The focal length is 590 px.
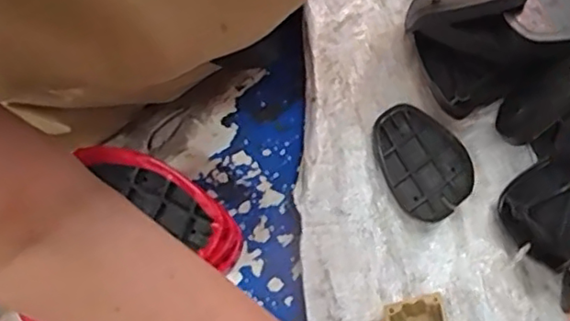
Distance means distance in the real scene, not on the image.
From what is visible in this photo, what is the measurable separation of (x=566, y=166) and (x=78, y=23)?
39.2 centimetres

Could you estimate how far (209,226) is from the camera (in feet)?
1.685

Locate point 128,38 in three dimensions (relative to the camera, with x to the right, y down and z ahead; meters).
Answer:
(-0.065, -0.054, 0.286)

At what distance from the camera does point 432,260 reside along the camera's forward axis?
0.488m

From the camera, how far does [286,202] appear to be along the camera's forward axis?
0.550 meters

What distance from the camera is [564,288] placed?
42.5cm

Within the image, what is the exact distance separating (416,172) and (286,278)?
148 mm

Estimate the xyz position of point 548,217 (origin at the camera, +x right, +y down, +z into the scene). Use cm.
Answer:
(22.3, 4.9, 46.2)

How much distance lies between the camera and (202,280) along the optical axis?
0.377 meters

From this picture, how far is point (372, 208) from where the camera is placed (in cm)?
52.0

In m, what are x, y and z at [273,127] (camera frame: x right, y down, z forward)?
(-0.006, -0.032, 0.582)

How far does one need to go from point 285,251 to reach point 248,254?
3.3 centimetres

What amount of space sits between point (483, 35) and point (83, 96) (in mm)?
333

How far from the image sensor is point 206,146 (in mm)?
593

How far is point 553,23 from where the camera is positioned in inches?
19.35

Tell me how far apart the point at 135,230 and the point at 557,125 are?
34.6cm

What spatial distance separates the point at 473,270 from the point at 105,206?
28.7 centimetres

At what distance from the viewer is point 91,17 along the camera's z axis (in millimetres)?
264
